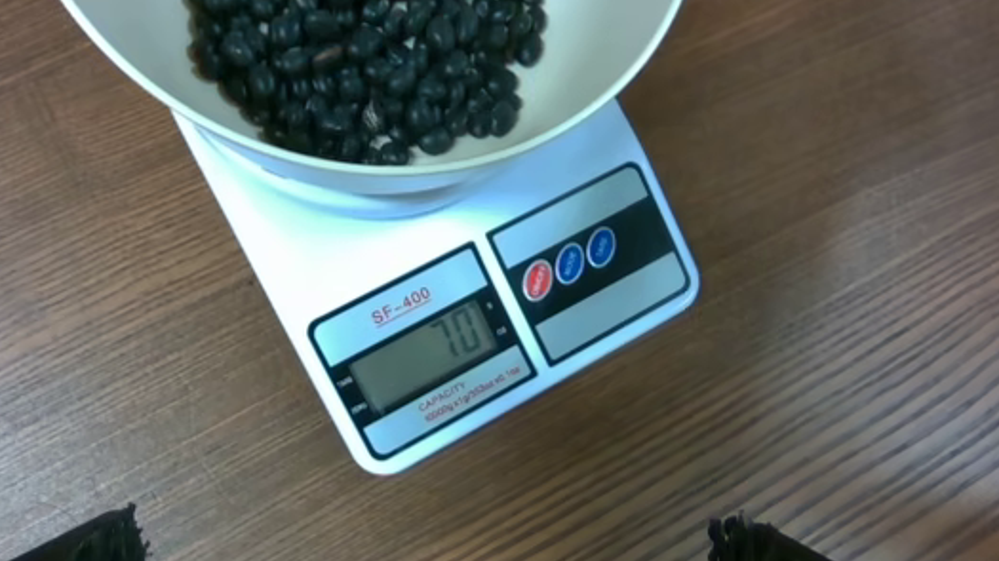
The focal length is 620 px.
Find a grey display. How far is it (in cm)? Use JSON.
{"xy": [450, 341], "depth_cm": 22.5}
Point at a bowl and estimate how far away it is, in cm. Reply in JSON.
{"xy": [609, 21], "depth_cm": 18.1}
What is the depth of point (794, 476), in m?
0.26
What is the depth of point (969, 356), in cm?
28.1
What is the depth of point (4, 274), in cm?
22.2
